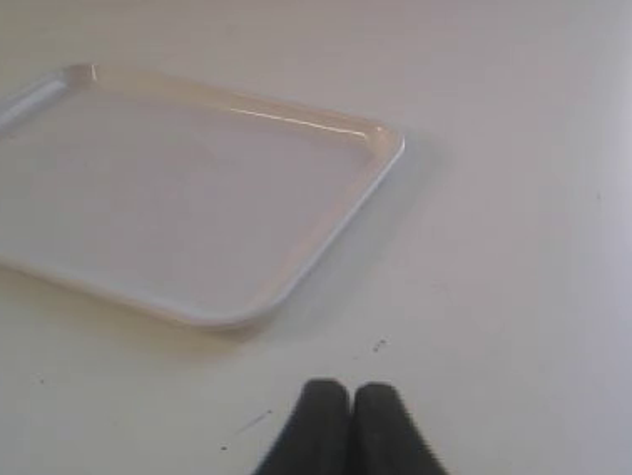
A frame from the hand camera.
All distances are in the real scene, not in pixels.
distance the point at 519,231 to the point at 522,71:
0.190m.
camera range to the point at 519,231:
0.425m.
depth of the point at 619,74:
0.556m.
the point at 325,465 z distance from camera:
0.091m.
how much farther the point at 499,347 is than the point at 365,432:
0.261m.
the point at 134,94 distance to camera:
0.584m.
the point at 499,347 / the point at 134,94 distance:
0.339m.
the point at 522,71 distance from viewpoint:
0.572m.
